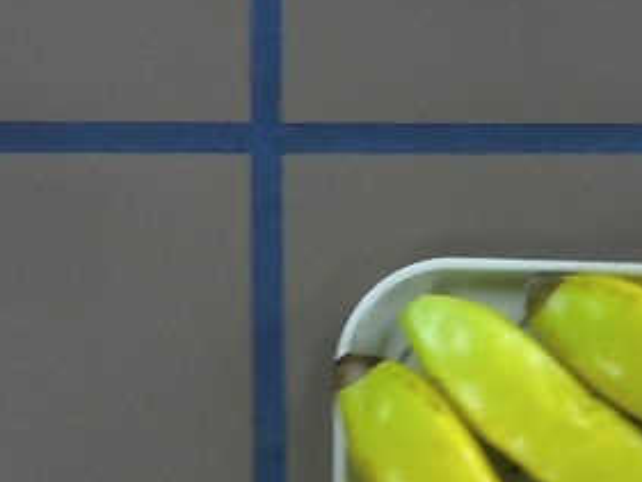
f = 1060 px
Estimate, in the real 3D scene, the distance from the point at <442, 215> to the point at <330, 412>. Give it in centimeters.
7.0

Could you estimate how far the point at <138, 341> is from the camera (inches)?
13.2

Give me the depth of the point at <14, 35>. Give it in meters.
0.345

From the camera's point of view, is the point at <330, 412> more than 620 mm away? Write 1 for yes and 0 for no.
0

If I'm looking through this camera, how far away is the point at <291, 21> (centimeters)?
33.9

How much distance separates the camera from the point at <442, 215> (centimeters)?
33.0

